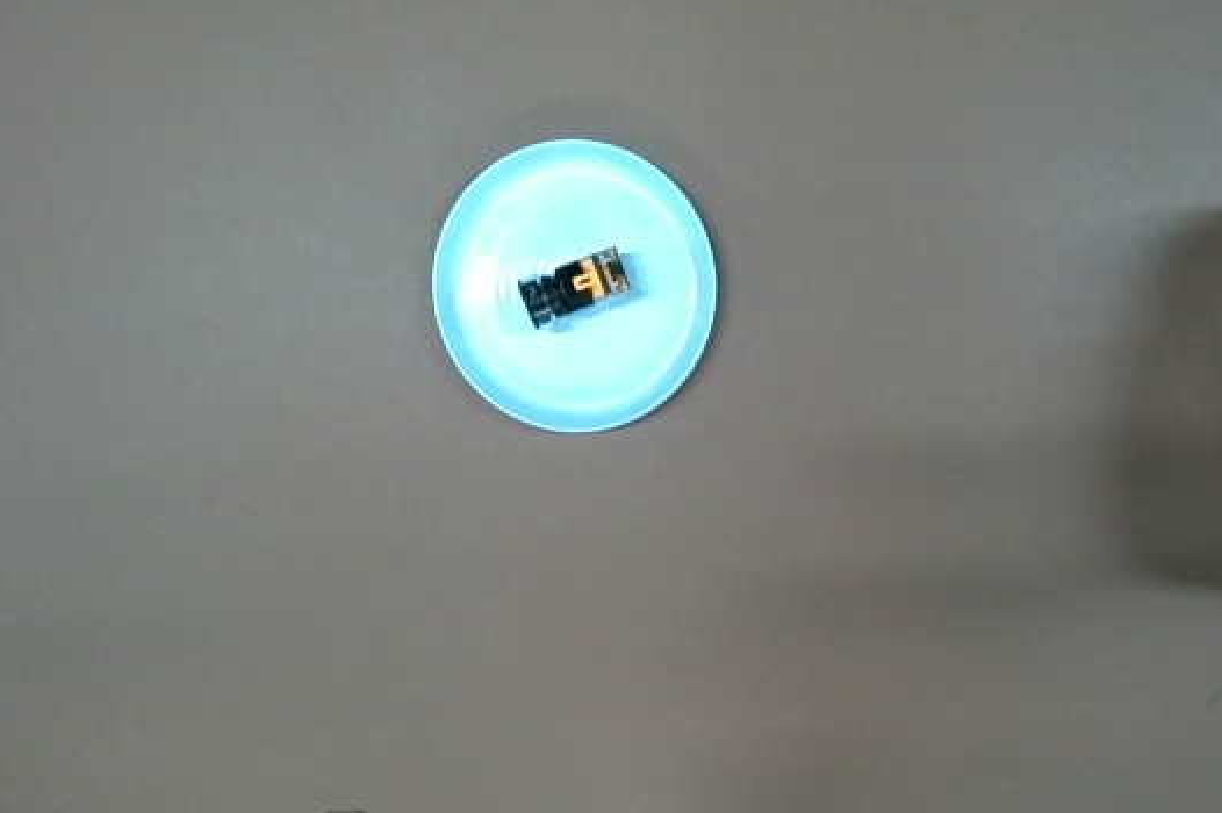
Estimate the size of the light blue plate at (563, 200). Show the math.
True span ≈ 18.5 cm
Opposite edges: (573, 140), (573, 430)
Apparent span = 430 - 140 = 290 px
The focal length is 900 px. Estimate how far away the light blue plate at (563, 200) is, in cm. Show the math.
Depth = focal length * true span / apparent span = 900 * 18.5 / 290 = 57.4 cm
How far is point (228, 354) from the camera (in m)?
0.616
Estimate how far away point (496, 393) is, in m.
0.604
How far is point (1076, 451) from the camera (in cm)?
61.5
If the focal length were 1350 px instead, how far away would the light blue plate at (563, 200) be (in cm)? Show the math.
Depth = focal length * true span / apparent span = 1350 * 18.5 / 290 = 86.1 cm
